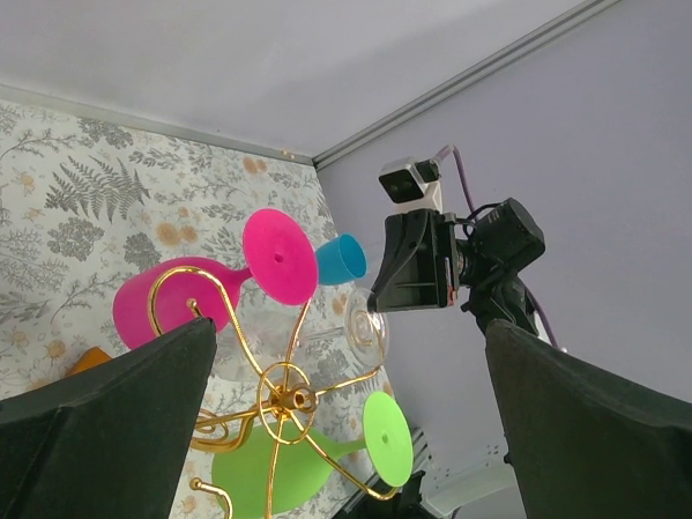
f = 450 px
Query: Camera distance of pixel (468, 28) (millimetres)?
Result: Looks like 830 millimetres.
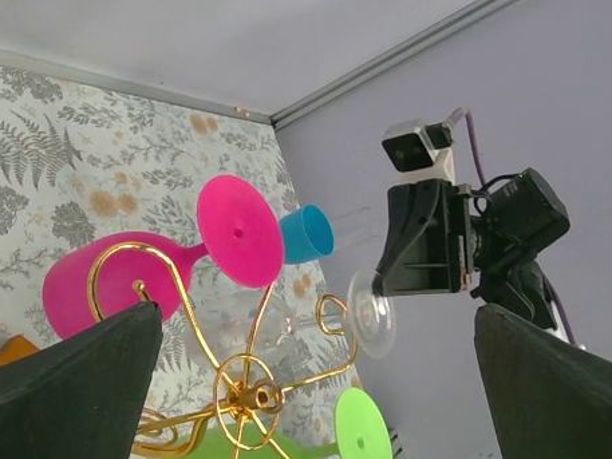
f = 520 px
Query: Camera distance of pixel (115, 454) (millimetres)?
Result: Looks like 118 millimetres.
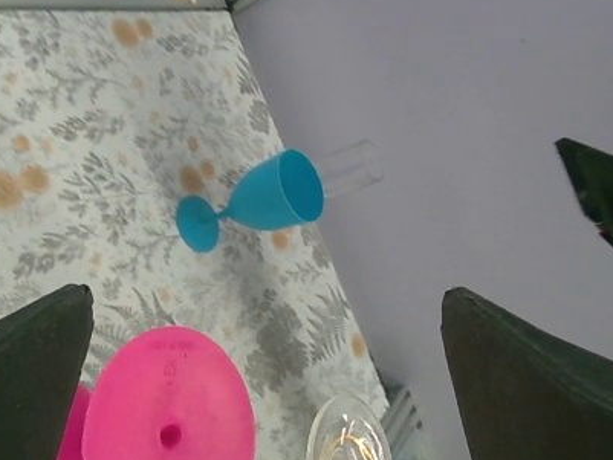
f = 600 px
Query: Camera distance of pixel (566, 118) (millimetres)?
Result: Looks like 829 millimetres.
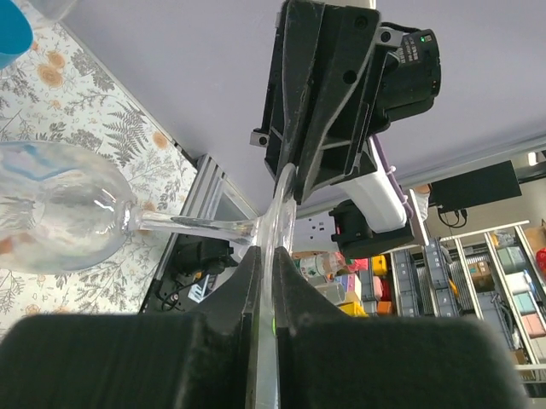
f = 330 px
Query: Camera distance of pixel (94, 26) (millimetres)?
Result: Looks like 665 millimetres.
